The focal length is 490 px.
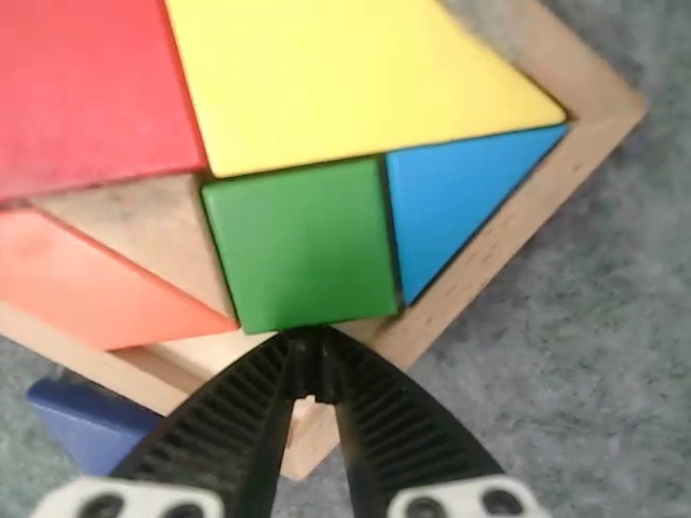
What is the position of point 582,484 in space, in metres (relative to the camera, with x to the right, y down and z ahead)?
(0.071, 0.068, 0.145)

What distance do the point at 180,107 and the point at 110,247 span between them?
3.7 centimetres

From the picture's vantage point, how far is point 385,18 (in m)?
0.090

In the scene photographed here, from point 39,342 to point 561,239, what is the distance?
0.127 m

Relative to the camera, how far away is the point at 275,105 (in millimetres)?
96

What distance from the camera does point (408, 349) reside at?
0.120m

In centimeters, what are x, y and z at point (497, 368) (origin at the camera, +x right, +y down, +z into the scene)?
(4.1, 3.0, 12.9)

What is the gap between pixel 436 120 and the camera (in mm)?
97

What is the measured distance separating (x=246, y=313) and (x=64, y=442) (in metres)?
0.065

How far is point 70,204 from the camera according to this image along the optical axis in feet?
0.345

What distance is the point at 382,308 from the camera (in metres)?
0.114

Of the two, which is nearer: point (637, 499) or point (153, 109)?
point (153, 109)

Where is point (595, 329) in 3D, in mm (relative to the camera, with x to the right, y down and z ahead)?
(64, 19, 123)

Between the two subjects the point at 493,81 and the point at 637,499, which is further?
the point at 637,499

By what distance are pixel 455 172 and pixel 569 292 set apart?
0.045 m

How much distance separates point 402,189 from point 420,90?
0.067ft

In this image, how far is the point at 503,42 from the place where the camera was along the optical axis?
0.297 ft

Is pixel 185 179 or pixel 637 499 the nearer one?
pixel 185 179

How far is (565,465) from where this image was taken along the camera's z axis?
0.466 ft

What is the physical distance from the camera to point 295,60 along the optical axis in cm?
9.3
